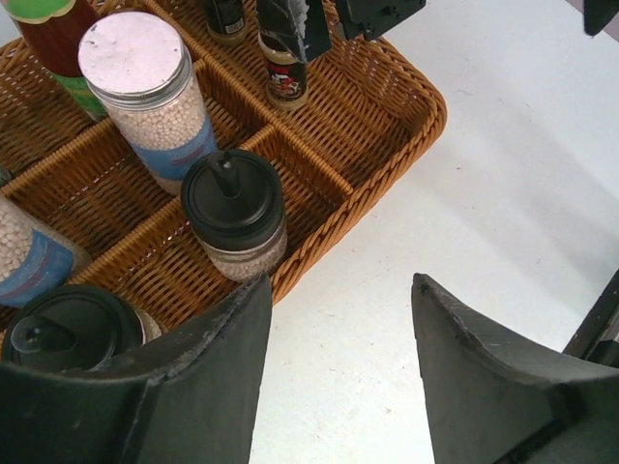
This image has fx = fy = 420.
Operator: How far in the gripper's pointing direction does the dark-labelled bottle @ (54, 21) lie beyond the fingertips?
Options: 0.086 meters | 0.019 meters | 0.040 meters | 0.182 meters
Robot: 0.182 meters
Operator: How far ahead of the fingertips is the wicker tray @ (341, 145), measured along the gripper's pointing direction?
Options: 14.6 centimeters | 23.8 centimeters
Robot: 23.8 centimeters
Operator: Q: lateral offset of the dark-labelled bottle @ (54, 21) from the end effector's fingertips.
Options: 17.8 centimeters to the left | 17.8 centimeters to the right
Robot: 17.8 centimeters to the left
